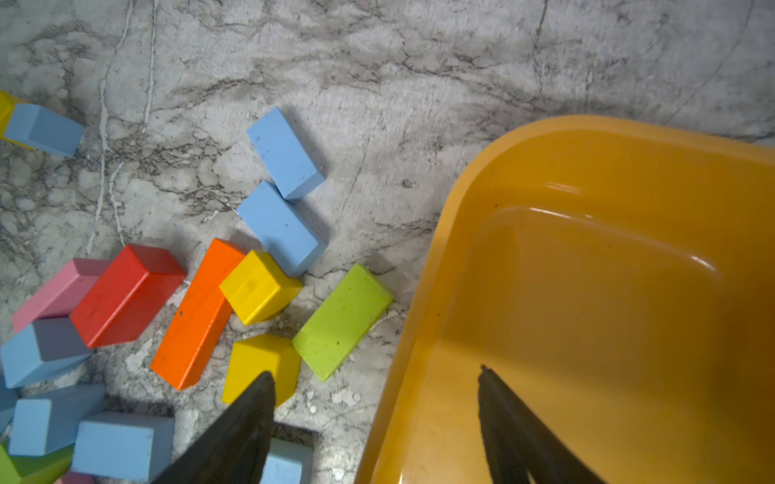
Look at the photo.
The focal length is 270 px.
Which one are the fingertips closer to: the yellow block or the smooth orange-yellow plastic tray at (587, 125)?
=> the yellow block
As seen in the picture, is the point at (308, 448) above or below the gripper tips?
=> below
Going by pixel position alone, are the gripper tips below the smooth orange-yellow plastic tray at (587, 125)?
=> yes
